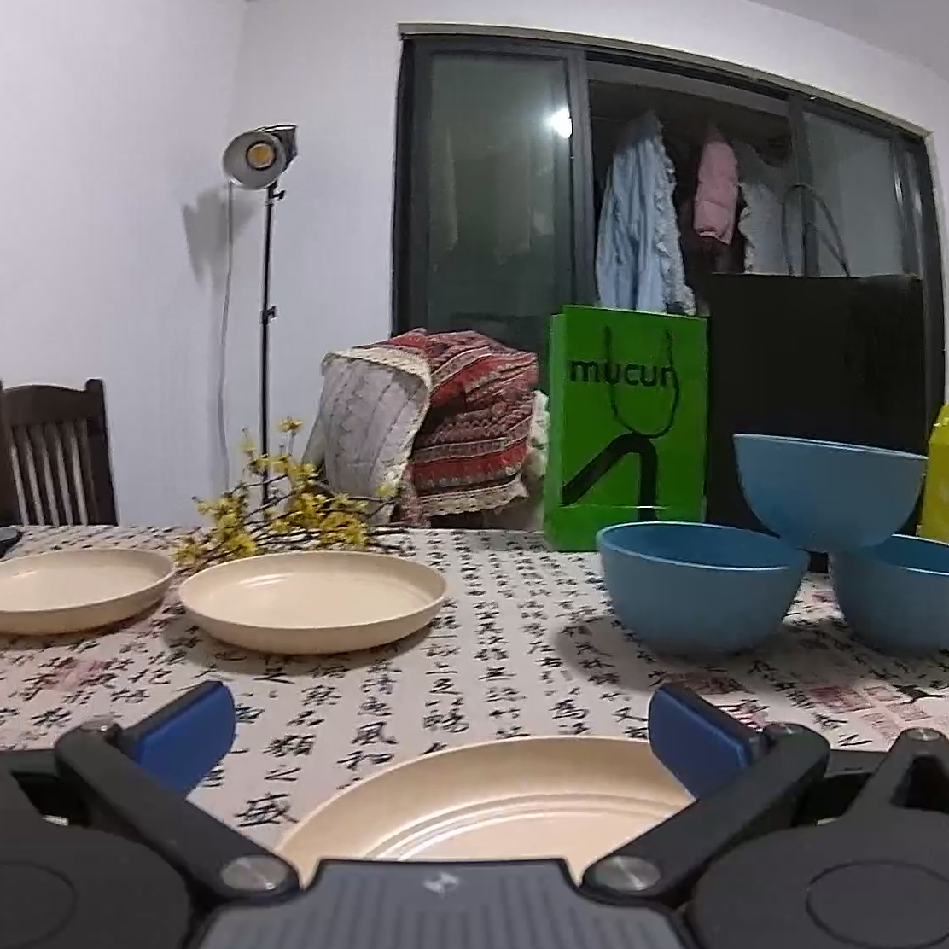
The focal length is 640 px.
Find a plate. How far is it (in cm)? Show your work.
Location: (306, 601)
Endpoints: (183, 602), (441, 602)
Size in pixels = 441 - 183 = 258 px
Actual size ≈ 19.4 cm
Distance from the camera = focal length × actual size / size in pixels = 640 × 19.4 / 258 = 48.1 cm
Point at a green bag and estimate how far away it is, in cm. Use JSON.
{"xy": [629, 374], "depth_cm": 66.5}
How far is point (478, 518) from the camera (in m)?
1.343
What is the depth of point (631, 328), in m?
0.658
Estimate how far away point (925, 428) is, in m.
0.520
